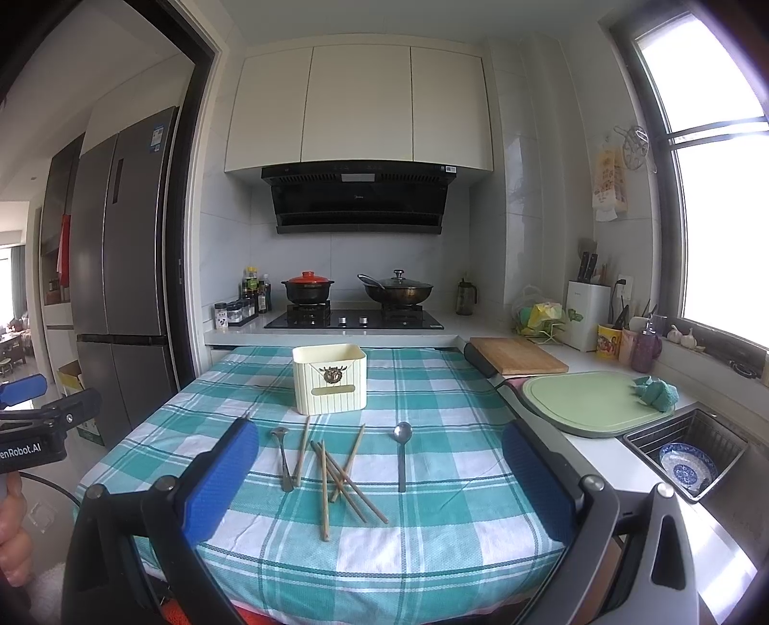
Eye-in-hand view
Hit the wooden board at [514, 356] sideways toward the nearest side edge of the frame. Which way is that, left or right? -> right
In normalised coordinates running from -1 at the right edge to +1 at the left edge, is the wooden board at [514, 356]'s horizontal coordinate positive or negative? -> negative
